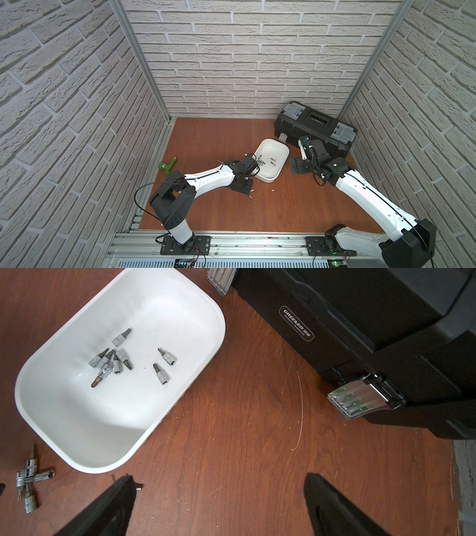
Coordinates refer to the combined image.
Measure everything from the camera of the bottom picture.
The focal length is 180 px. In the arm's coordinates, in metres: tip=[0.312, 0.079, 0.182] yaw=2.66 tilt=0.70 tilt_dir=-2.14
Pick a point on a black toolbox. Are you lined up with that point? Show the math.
Black toolbox: pixel (362, 308)
Going straight down, the gripper lands at: (213, 450)
Gap right in the image ≈ 0.135 m
Gap up in the image ≈ 0.131 m
Image right, in the arm's axes = (cos(yaw), sin(yaw)) = (cos(2.66), sin(2.66)) = (-0.886, 0.463)
Image up, in the arm's axes = (-sin(yaw), cos(yaw)) = (-0.463, -0.886)
Move = gap right × image right + gap up × image up = 0.135 × (-0.886, 0.463) + 0.131 × (-0.463, -0.886) = (-0.180, -0.054) m
New position = tip + move = (0.312, 0.079) + (-0.180, -0.054) = (0.132, 0.025) m
Distance to move = √((-0.180)² + (-0.054)²) = 0.188 m
Lined up (within 0.02 m)? 0.188 ≥ 0.02, so no
